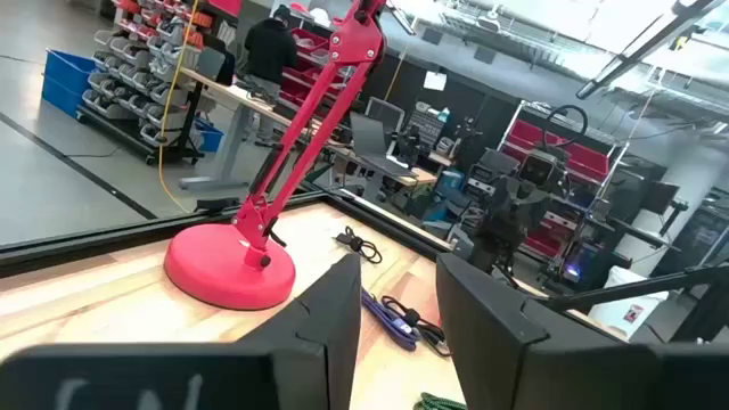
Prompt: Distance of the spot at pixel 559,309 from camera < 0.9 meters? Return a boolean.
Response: True

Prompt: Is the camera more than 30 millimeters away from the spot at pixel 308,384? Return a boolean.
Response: True

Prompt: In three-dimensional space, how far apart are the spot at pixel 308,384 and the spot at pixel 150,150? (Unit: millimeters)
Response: 3275 millimeters

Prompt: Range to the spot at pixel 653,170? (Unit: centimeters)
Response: 416.7 centimeters

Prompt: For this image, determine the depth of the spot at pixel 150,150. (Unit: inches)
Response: 111.4 inches

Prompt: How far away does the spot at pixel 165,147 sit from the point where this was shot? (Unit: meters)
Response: 2.927 meters

